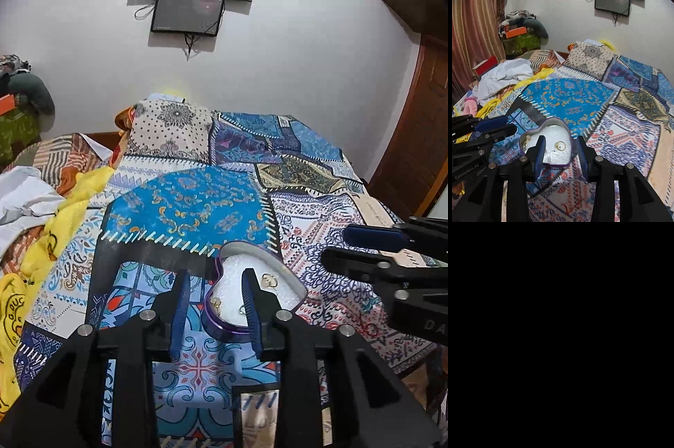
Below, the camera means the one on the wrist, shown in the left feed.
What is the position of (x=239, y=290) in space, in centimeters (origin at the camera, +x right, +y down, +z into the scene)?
(1.5, 6.2, 19.2)

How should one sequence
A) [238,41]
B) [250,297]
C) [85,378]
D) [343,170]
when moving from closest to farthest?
[85,378] < [250,297] < [343,170] < [238,41]

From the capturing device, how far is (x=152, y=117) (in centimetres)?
49.4

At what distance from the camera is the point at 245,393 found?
0.128 metres

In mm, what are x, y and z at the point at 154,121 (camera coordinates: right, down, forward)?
(-182, -271, 493)

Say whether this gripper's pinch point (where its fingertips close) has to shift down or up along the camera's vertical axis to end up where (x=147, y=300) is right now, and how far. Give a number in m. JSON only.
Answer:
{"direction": "down", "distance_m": 0.038}

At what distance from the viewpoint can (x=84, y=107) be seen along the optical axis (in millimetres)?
1052

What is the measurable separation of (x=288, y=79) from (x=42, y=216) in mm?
1584

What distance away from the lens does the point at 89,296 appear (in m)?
0.184

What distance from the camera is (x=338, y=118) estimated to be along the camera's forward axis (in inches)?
57.40

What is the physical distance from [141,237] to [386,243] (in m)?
0.232

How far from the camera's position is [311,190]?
382 mm

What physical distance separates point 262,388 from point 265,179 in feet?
1.247

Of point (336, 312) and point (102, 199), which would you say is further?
point (102, 199)

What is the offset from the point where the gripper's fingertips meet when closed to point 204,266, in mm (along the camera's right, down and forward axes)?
(-16, 12, 93)

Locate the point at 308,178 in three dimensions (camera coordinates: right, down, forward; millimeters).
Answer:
(204, -108, 470)

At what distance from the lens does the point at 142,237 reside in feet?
0.725

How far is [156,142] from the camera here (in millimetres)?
488

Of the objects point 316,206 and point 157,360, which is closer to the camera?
point 157,360

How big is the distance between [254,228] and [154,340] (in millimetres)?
229

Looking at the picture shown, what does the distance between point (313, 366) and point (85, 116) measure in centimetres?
164.3

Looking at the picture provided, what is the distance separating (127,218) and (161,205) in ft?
0.147

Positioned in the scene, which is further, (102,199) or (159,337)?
(102,199)

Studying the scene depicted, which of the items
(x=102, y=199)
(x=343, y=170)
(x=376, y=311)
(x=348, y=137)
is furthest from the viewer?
(x=348, y=137)

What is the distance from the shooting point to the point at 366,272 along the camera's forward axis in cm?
8.7

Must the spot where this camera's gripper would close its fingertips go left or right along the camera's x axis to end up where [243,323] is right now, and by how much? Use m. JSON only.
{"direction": "right", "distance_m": 0.021}

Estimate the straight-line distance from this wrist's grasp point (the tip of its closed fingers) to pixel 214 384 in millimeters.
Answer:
96
